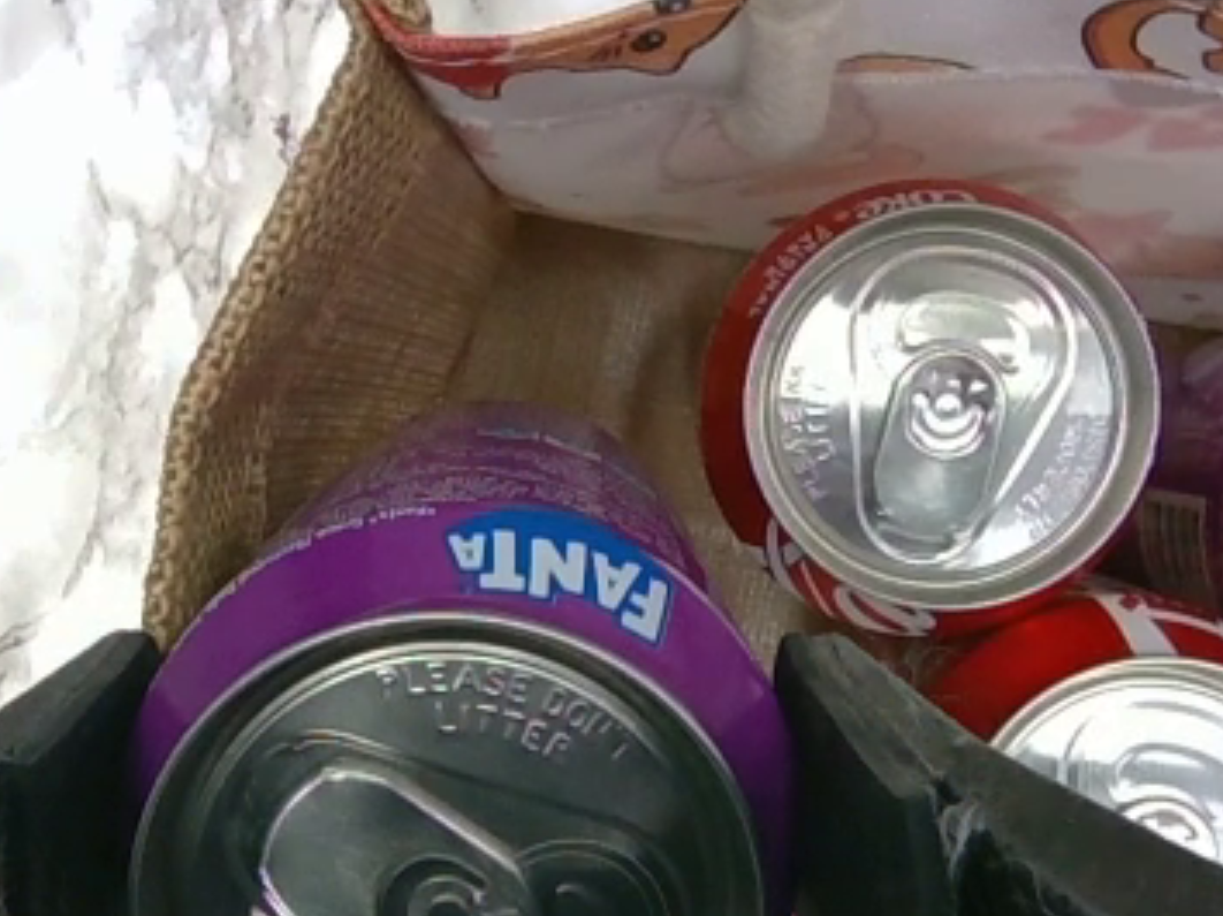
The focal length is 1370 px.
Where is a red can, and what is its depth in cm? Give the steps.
Location: (931, 371)
Edge pixels: (766, 248), (1084, 566)
Span in pixels = sqrt((1084 - 766)**2 + (566 - 248)**2) = 450 px
Real span ~ 6.0 cm
Distance from the camera = focal length * real span / span in pixels = 1370 * 6.0 / 450 = 18.3 cm
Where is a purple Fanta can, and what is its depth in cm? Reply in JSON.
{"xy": [464, 865], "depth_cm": 11.3}
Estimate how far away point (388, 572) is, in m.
0.116
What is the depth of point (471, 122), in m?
0.178
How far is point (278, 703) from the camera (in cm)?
11.2
